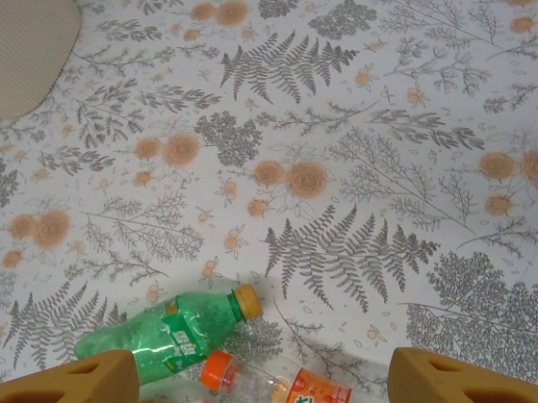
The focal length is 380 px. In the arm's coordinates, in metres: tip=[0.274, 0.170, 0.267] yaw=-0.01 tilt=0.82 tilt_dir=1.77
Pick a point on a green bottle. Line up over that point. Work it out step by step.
Green bottle: at (168, 341)
Spot straight below the gripper: (326, 363)
Gap right in the picture ≈ -0.120 m
Gap up in the picture ≈ 0.017 m
Picture right, in the arm's axes = (cos(yaw), sin(yaw)) = (cos(-0.01), sin(-0.01)) = (1.000, -0.010)
Picture up, in the arm's axes = (-sin(yaw), cos(yaw)) = (0.010, 1.000)
Move = gap right × picture right + gap up × picture up = -0.120 × (1.000, -0.010) + 0.017 × (0.010, 1.000) = (-0.120, 0.018) m
New position = tip + move = (0.274, 0.170) + (-0.120, 0.018) = (0.154, 0.188) m
Distance to move = √((-0.120)² + 0.018²) = 0.121 m
Lined up to begin with (within 0.02 m)? 0.121 ≥ 0.02, so no
